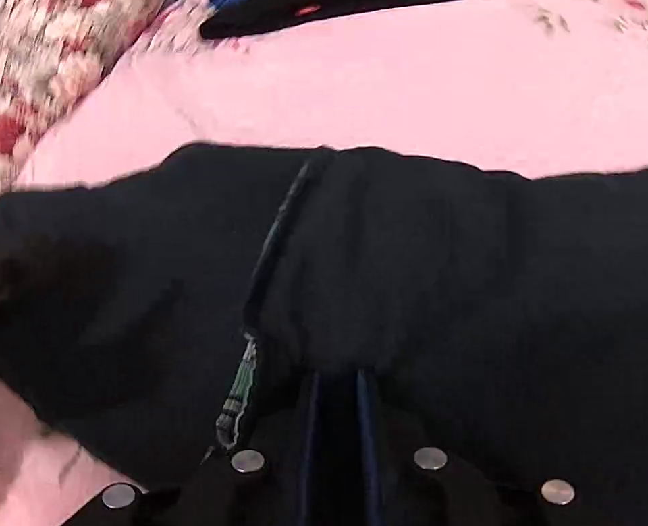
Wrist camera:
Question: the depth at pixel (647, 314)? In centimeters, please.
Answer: Estimated at 10.5 cm.

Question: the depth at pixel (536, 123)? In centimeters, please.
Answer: Estimated at 19.5 cm.

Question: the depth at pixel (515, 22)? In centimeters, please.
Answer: Estimated at 25.6 cm.

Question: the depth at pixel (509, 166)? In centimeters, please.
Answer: Estimated at 18.4 cm.

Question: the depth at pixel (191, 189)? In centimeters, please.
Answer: Estimated at 21.9 cm.

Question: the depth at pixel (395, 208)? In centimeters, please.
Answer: Estimated at 15.7 cm.

